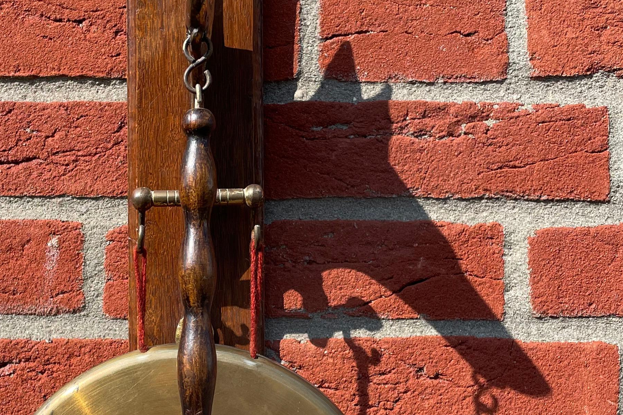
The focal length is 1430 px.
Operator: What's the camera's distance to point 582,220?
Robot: Maybe 738 mm.
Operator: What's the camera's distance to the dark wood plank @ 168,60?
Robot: Maybe 720 mm.
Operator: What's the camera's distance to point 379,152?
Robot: Maybe 739 mm.
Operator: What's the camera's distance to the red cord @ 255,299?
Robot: Maybe 700 mm.
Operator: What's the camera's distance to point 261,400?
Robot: Maybe 699 mm.
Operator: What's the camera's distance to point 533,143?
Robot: Maybe 738 mm.
